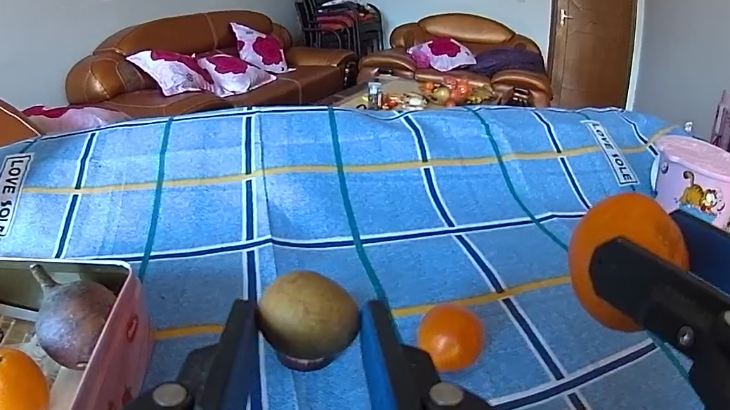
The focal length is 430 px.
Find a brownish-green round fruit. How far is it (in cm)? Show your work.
Position in the image: (308, 312)
Opposite edges: (277, 279), (337, 356)
Size in pixels = sqrt((337 - 277)**2 + (356 - 279)**2) = 98 px
Physical size ~ 2.8 cm
Distance = focal length * physical size / size in pixels = 430 * 2.8 / 98 = 12.3 cm
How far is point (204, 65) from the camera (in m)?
2.417
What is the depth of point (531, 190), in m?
0.363
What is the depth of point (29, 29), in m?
1.876
